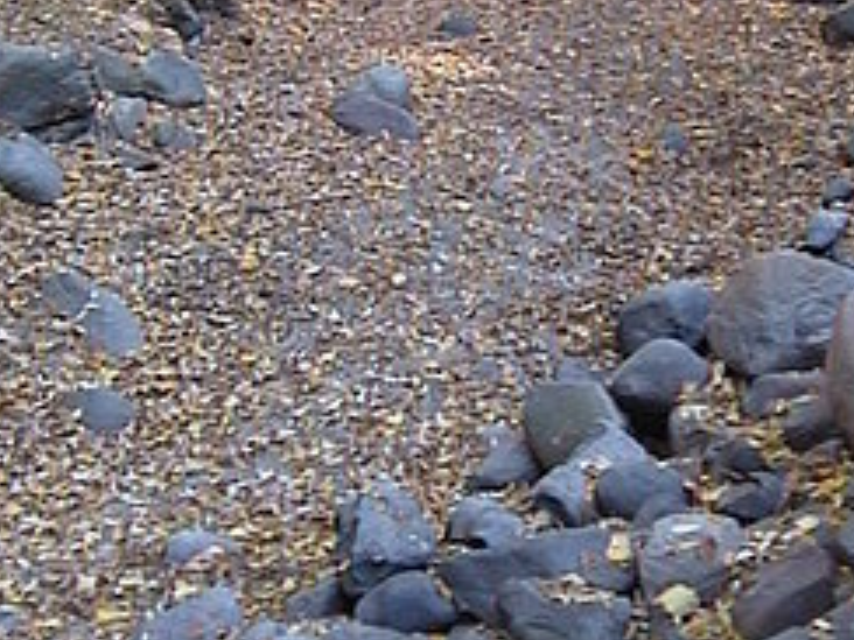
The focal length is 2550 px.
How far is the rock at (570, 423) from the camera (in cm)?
576.4
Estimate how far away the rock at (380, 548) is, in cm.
525.0
